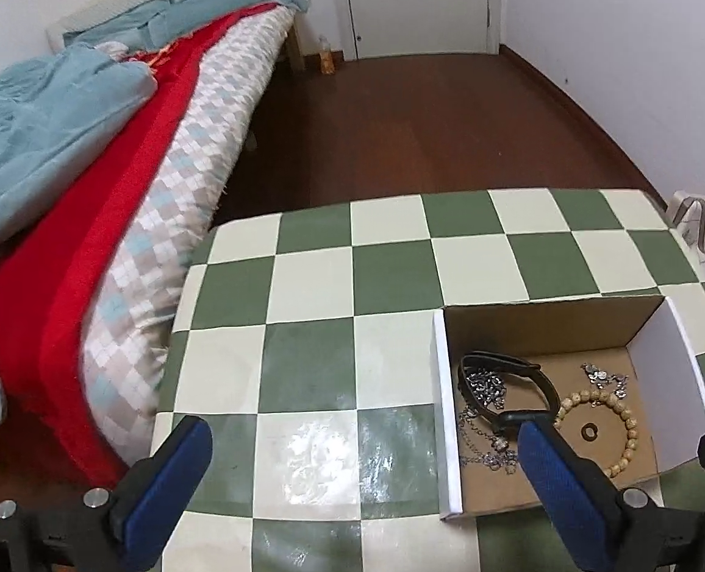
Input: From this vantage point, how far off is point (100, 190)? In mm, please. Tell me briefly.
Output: Relative to the camera, point (100, 190) sits at a depth of 421 millimetres.
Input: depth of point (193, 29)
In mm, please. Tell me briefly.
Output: From the viewpoint of this photo, point (193, 29) is 1187 millimetres away.
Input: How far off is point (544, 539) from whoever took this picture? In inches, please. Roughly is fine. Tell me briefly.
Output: Looking through the camera, point (544, 539) is about 7 inches away.
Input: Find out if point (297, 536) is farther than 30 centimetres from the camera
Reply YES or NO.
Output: NO
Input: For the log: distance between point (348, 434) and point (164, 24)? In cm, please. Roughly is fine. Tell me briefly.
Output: The segment joining point (348, 434) and point (164, 24) has a length of 186 centimetres.
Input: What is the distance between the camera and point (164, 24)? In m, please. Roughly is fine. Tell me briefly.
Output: Relative to the camera, point (164, 24) sits at a depth of 1.24 metres.
